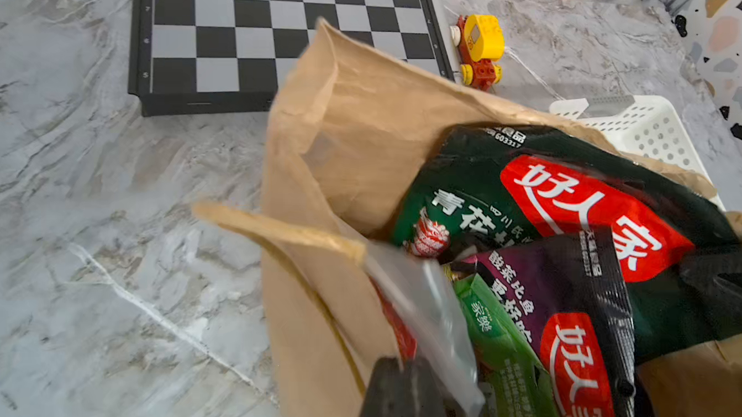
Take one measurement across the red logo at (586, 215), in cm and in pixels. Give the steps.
Real span ≈ 10.3 cm
Edges: (502, 170), (674, 263)
Span in pixels = √((674 - 502)² + (263 - 170)²) = 196 px
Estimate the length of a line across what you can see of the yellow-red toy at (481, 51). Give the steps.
Real span ≈ 6.3 cm
Edges: (460, 56), (504, 46)
Span in pixels = √((504 - 460)² + (56 - 46)²) = 45 px
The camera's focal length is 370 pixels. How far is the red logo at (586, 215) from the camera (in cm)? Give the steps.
Distance = focal length · real span / span in pixels = 370 · 10.3 / 196 = 19.4 cm
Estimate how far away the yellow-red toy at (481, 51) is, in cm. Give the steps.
Distance = focal length · real span / span in pixels = 370 · 6.3 / 45 = 51.8 cm
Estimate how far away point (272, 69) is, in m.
0.405
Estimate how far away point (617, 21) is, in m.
0.695
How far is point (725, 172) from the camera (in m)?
0.622
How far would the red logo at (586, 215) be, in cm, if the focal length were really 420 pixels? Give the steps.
Distance = focal length · real span / span in pixels = 420 · 10.3 / 196 = 22.1 cm
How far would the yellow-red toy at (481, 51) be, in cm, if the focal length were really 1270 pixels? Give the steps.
Distance = focal length · real span / span in pixels = 1270 · 6.3 / 45 = 177.8 cm
